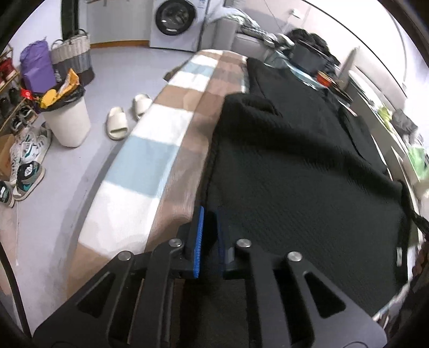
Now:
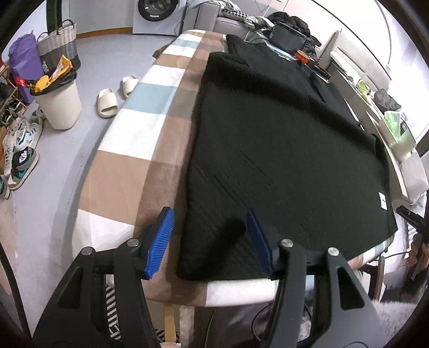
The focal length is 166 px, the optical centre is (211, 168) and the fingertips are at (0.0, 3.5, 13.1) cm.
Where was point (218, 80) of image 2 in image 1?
[235, 136]
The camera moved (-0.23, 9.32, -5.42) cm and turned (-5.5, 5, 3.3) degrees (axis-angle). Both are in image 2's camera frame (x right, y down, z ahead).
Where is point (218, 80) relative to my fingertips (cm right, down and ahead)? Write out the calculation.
Same point in image 1: (235, 136)
Lens distortion: too large to triangulate
Estimated depth ≈ 23.7 cm
Right of the camera ≈ 1.2 cm
Down from the camera ≈ -14.1 cm
From the fingertips = (right, down, depth) − fingertips = (1.2, -14.1, 23.7) − (0.0, 3.5, 13.1) = (1.2, -17.6, 10.6) cm
Would the fingertips close on that exact spot? no
